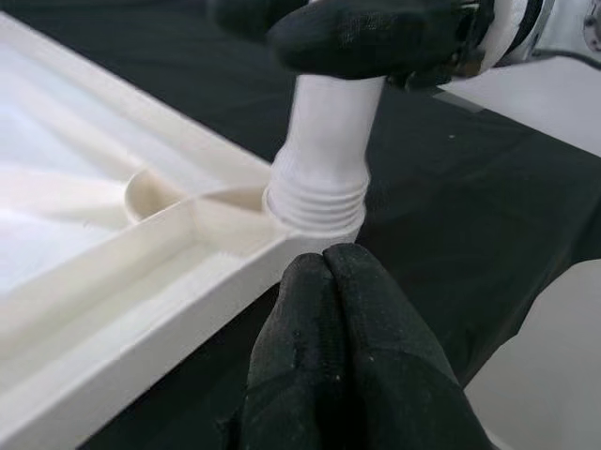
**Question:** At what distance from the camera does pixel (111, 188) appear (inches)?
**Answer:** ~9.6 inches

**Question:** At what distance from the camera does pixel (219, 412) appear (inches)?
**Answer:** ~6.8 inches

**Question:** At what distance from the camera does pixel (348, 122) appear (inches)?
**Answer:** ~7.0 inches

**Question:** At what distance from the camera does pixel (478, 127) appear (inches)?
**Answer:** ~18.4 inches

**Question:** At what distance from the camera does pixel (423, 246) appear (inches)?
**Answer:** ~10.9 inches

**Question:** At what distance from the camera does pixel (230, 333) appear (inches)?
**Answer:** ~7.9 inches

